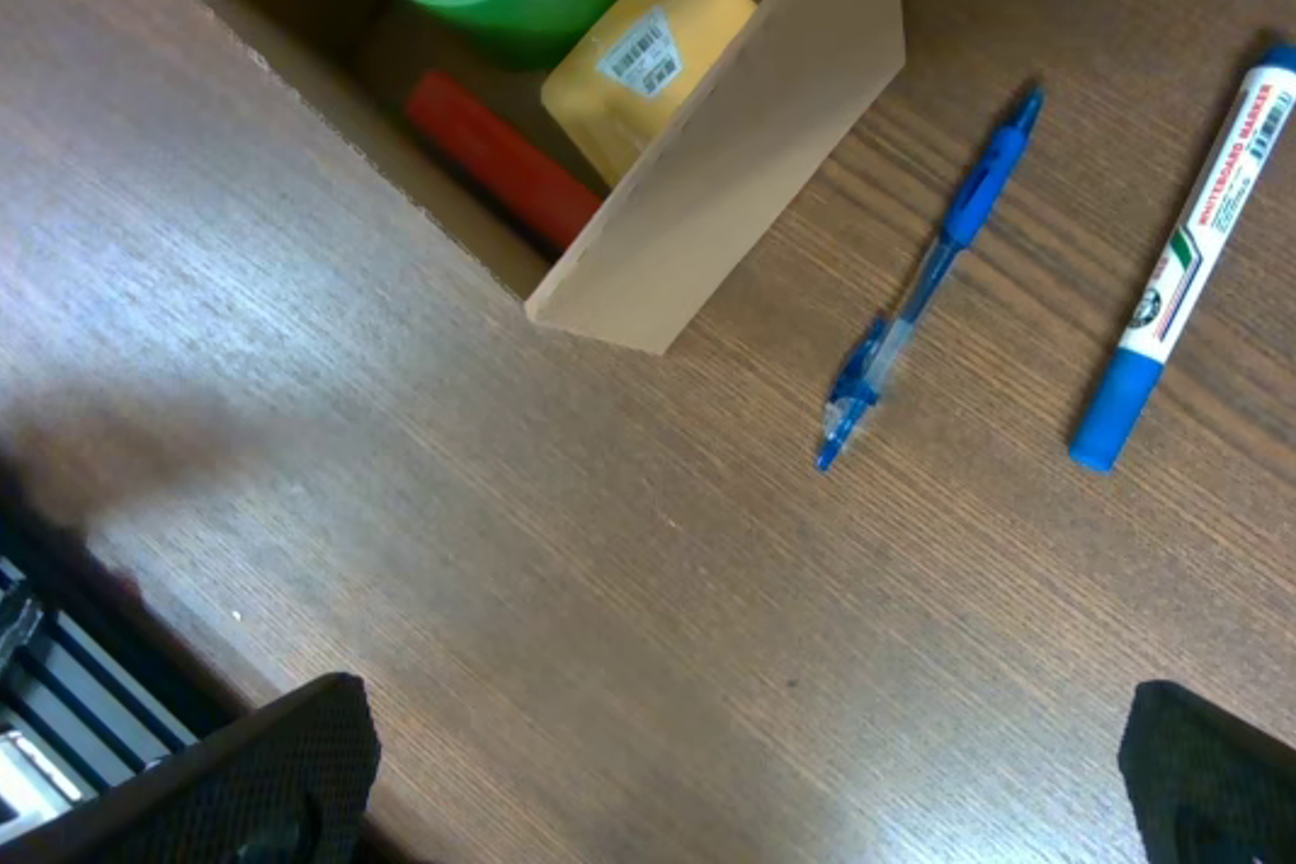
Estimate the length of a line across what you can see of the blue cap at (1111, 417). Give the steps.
Real span ≈ 3.8 cm
Edges: (1088, 464), (1142, 355)
Span in pixels = √((1142 − 1088)² + (464 − 355)²) = 122 px
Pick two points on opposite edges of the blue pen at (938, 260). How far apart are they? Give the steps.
Real span ≈ 13.9 cm
Edges: (820, 449), (1043, 93)
Span in pixels = √((1043 − 820)² + (449 − 93)²) = 420 px
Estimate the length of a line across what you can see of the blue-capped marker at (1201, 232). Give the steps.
Real span ≈ 14.0 cm
Edges: (1089, 467), (1291, 47)
Span in pixels = √((1291 − 1089)² + (467 − 47)²) = 466 px
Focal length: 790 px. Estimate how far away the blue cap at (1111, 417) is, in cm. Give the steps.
Distance = focal length × real span ÷ span in pixels = 790 × 3.8 ÷ 122 = 24.6 cm
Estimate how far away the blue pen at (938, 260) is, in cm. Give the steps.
Distance = focal length × real span ÷ span in pixels = 790 × 13.9 ÷ 420 = 26.1 cm
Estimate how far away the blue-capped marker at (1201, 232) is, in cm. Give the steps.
Distance = focal length × real span ÷ span in pixels = 790 × 14.0 ÷ 466 = 23.7 cm
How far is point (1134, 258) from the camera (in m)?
0.26
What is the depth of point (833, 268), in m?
0.28
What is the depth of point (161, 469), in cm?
34.7
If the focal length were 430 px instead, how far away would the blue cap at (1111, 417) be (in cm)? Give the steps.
Distance = focal length × real span ÷ span in pixels = 430 × 3.8 ÷ 122 = 13.4 cm
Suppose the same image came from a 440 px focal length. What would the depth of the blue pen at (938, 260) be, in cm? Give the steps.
Distance = focal length × real span ÷ span in pixels = 440 × 13.9 ÷ 420 = 14.6 cm
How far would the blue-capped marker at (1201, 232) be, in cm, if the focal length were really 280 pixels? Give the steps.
Distance = focal length × real span ÷ span in pixels = 280 × 14.0 ÷ 466 = 8.4 cm
